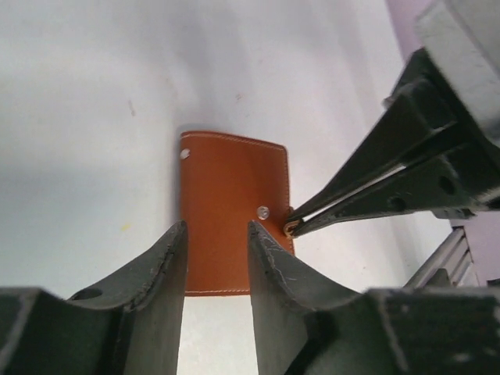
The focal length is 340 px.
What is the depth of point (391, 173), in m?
0.156
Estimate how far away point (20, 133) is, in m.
0.163
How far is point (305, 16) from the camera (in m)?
0.402
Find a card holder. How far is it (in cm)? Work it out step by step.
Pixel: (231, 187)
Endpoints: (230, 134), (241, 294)
Span in the image = √((241 - 230)² + (294 - 134)²) = 160 px
True span ≈ 10.2 cm
Distance = focal length · true span / span in the image = 340 · 10.2 / 160 = 21.7 cm
